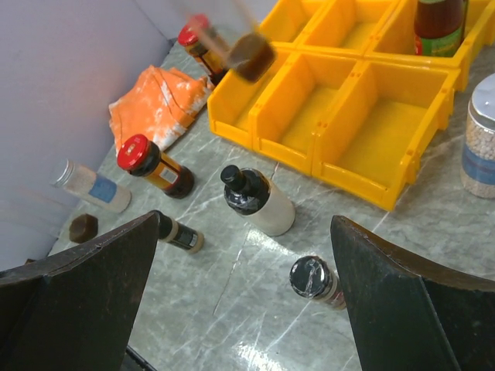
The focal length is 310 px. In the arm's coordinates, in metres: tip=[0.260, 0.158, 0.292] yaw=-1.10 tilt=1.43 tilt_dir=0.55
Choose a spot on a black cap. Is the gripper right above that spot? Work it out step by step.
Black cap: pixel (310, 276)
Spot straight below the gripper: (363, 305)
Gap right in the picture ≈ -0.027 m
Gap up in the picture ≈ 0.015 m
Picture right, in the arm's axes = (cos(yaw), sin(yaw)) = (cos(-1.10), sin(-1.10)) = (0.454, -0.891)
Picture up, in the arm's axes = (-sin(yaw), cos(yaw)) = (0.891, 0.454)
Move = gap right · picture right + gap up · picture up = -0.027 · (0.454, -0.891) + 0.015 · (0.891, 0.454) = (0.001, 0.031) m
New position = tip + move = (0.260, 0.158) + (0.001, 0.031) = (0.261, 0.189) m
Distance to move = √(0.001² + 0.031²) = 0.031 m
Lined up (within 0.02 m)? 0.031 ≥ 0.02, so no
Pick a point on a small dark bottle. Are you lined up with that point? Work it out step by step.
Small dark bottle: pixel (250, 193)
Spot straight below the gripper: (363, 305)
Gap right in the picture ≈ -0.092 m
Gap up in the picture ≈ 0.120 m
Picture right, in the arm's axes = (cos(yaw), sin(yaw)) = (cos(-1.10), sin(-1.10)) = (0.454, -0.891)
Picture up, in the arm's axes = (-sin(yaw), cos(yaw)) = (0.891, 0.454)
Move = gap right · picture right + gap up · picture up = -0.092 · (0.454, -0.891) + 0.120 · (0.891, 0.454) = (0.065, 0.136) m
New position = tip + move = (0.260, 0.158) + (0.065, 0.136) = (0.325, 0.294) m
Distance to move = √(0.065² + 0.136²) = 0.151 m
Lined up (within 0.02 m)? 0.151 ≥ 0.02, so no
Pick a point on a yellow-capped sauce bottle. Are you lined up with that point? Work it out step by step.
Yellow-capped sauce bottle: pixel (438, 21)
Spot straight below the gripper: (363, 305)
Gap right in the picture ≈ 0.159 m
Gap up in the picture ≈ 0.289 m
Picture right, in the arm's axes = (cos(yaw), sin(yaw)) = (cos(-1.10), sin(-1.10)) = (0.454, -0.891)
Picture up, in the arm's axes = (-sin(yaw), cos(yaw)) = (0.891, 0.454)
Move = gap right · picture right + gap up · picture up = 0.159 · (0.454, -0.891) + 0.289 · (0.891, 0.454) = (0.330, -0.010) m
New position = tip + move = (0.260, 0.158) + (0.330, -0.010) = (0.590, 0.148) m
Distance to move = √(0.330² + (-0.010)²) = 0.330 m
Lined up (within 0.02 m)? 0.330 ≥ 0.02, so no
